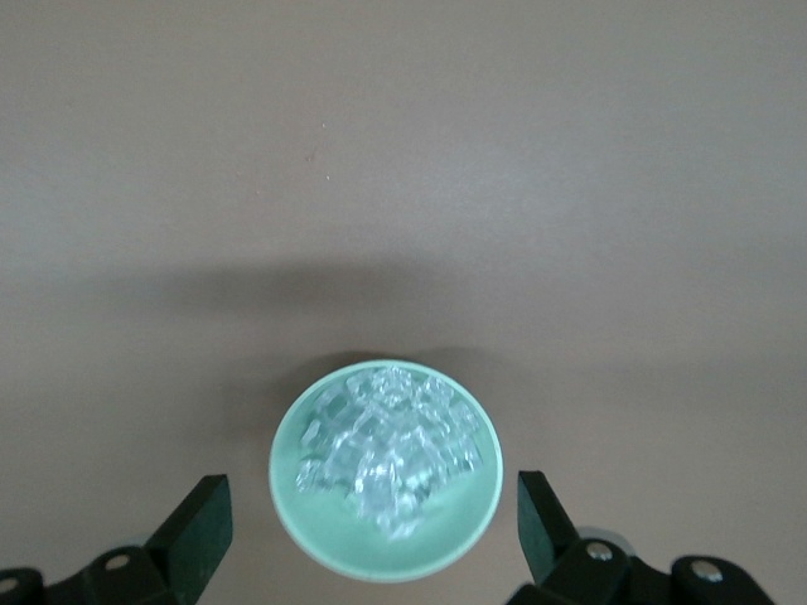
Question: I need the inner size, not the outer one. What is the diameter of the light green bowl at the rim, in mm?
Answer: 126 mm

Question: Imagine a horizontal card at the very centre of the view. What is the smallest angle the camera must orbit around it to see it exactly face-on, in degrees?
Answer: 7 deg

